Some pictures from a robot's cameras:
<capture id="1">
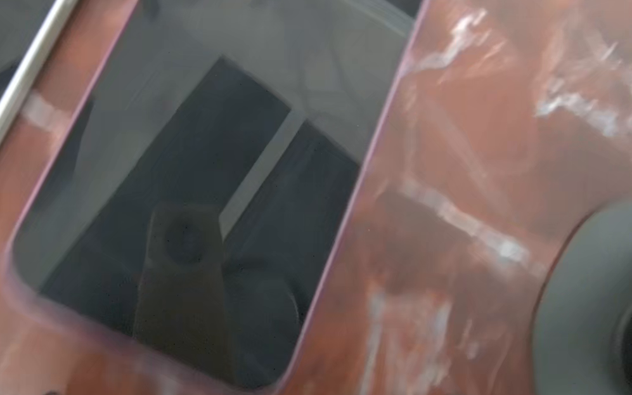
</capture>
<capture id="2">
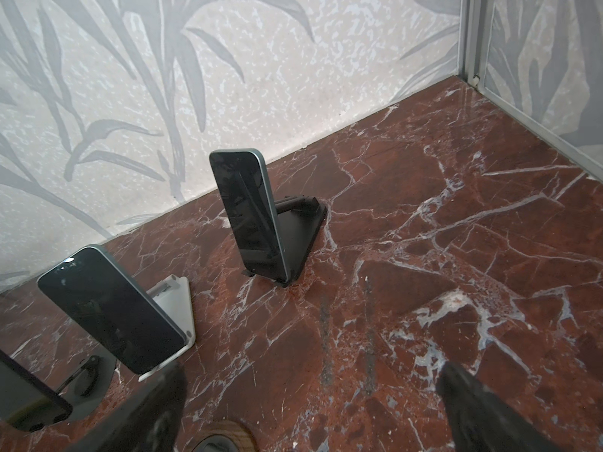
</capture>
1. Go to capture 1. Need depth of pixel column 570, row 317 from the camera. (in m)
The camera sees pixel column 570, row 317 at a depth of 0.137m.
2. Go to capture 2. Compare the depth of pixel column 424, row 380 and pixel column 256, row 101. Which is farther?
Depth comparison of pixel column 424, row 380 and pixel column 256, row 101: the farther is pixel column 256, row 101.
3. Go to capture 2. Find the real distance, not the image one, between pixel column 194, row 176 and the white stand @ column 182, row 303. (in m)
Taking depth into account, pixel column 194, row 176 and the white stand @ column 182, row 303 are 0.267m apart.
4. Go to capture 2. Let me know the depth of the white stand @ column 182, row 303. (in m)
The range from the camera to the white stand @ column 182, row 303 is 0.363m.
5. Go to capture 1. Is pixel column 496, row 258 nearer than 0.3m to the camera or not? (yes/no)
yes
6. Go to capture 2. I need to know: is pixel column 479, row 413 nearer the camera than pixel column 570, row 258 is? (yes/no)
yes
